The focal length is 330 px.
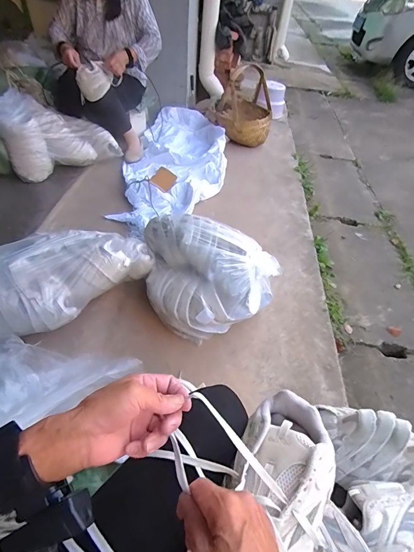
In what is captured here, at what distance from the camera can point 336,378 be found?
0.927 meters

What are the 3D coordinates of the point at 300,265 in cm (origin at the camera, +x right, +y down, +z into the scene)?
(36.0, -4.0, 126.5)

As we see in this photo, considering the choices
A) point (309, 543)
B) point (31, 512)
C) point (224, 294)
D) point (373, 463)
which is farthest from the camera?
point (224, 294)

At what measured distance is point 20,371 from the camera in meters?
0.740

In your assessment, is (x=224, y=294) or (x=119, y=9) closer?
(x=224, y=294)

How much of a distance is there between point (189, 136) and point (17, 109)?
0.905m

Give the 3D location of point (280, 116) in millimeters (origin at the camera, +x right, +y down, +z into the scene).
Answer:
(558, -1203, 2494)

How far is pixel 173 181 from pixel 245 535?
1577mm

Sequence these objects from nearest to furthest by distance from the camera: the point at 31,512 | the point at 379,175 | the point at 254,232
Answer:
1. the point at 31,512
2. the point at 254,232
3. the point at 379,175

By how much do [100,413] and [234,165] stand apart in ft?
5.289

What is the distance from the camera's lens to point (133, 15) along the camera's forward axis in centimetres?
153.6

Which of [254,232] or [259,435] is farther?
[254,232]

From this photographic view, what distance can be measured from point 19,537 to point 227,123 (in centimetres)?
213.2

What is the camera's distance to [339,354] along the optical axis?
3.287 feet

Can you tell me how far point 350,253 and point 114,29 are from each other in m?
1.513

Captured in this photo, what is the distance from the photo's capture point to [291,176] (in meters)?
1.776

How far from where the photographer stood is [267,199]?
156.1cm

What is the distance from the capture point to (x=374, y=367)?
98.9 centimetres

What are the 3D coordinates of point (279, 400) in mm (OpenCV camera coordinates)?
(94, 163, 431)

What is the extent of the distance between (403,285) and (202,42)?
6.959 ft

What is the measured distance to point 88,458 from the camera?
0.279 meters

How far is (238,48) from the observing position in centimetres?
241.6

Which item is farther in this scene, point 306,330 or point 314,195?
point 314,195
